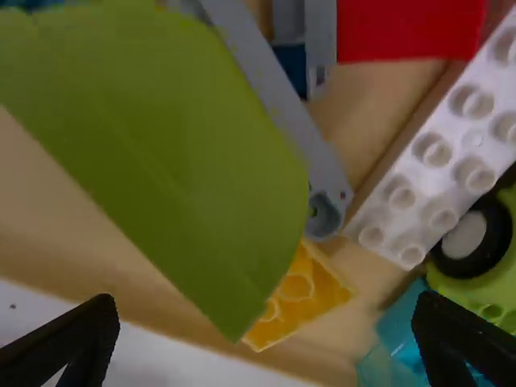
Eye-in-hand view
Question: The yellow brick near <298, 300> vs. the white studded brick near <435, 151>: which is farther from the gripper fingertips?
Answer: The white studded brick.

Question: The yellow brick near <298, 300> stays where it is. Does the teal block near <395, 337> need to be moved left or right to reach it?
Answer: Left.

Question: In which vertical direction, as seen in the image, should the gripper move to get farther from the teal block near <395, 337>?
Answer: Up.

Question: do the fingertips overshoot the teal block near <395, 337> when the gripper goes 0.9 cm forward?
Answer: No.

